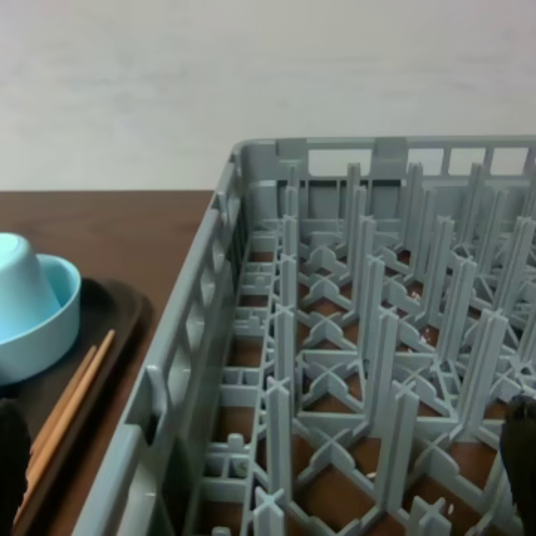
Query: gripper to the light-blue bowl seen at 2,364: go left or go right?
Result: left
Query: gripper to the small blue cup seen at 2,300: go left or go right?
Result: left
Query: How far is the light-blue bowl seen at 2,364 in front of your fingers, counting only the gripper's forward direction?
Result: 0.193 metres
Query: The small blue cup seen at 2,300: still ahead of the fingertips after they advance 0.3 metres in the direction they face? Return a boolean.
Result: false
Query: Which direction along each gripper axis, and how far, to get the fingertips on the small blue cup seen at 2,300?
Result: 0.164 metres to the left; 0.077 metres down; 0.200 metres forward
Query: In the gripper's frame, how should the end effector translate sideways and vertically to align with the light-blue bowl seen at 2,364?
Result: 0.171 metres to the left; 0.123 metres down
